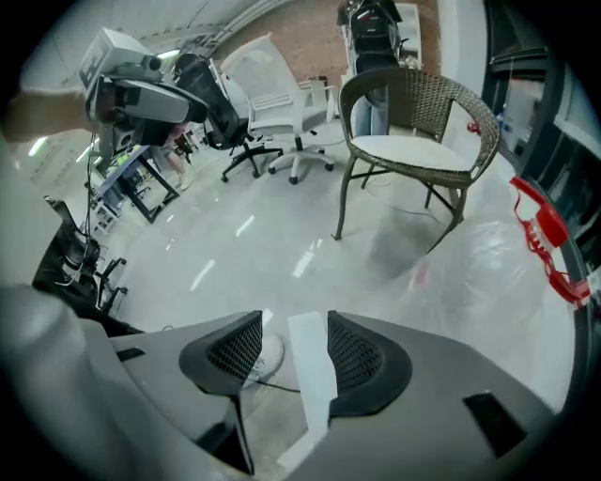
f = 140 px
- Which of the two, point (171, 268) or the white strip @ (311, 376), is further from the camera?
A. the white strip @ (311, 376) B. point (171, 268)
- B
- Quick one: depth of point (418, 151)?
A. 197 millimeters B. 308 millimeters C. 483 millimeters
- B
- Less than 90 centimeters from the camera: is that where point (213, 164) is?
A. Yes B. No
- B
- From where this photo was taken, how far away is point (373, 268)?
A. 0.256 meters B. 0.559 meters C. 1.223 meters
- B
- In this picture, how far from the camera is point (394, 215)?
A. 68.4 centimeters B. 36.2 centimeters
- A
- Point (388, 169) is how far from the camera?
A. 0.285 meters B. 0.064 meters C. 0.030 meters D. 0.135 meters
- A
